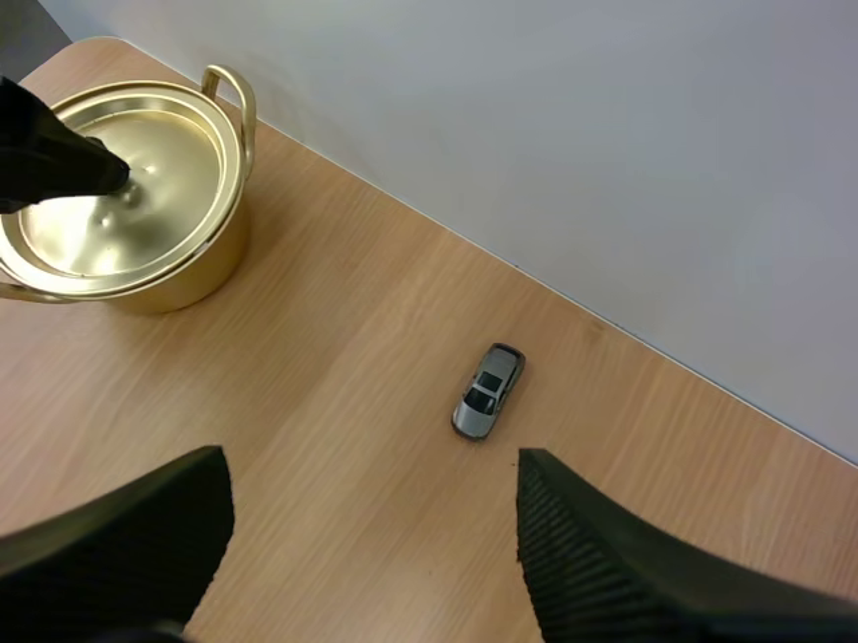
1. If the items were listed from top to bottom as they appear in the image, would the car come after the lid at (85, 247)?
yes
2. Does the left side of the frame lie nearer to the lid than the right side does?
yes
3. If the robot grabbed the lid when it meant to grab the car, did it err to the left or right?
left
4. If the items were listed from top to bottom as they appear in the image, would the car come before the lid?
no
